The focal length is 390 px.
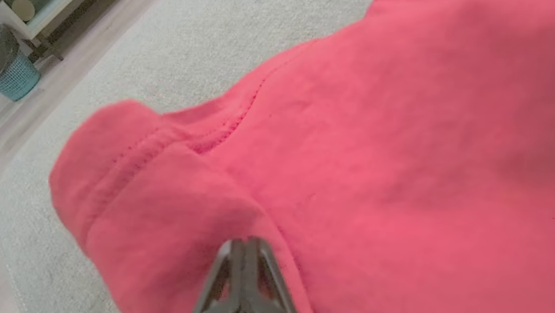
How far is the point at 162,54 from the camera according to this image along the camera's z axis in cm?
33.0

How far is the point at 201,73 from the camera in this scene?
0.27 meters

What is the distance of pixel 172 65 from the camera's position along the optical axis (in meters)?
0.30

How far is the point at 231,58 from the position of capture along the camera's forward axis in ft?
0.85

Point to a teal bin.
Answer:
[5,69]

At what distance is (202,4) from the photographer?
0.36m

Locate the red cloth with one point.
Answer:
[488,141]

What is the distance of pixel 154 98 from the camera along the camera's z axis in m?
0.28

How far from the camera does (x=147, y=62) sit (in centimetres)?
33.8
